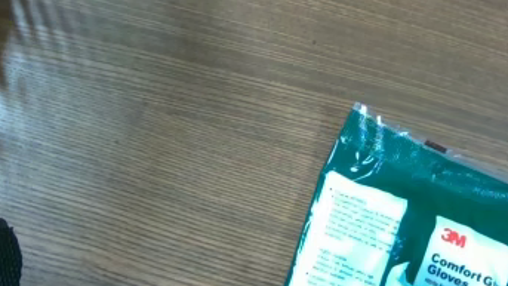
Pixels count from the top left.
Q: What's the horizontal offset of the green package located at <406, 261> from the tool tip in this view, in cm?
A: Right by 8.1 centimeters.
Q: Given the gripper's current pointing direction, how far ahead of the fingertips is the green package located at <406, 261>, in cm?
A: Roughly 13.5 centimeters.
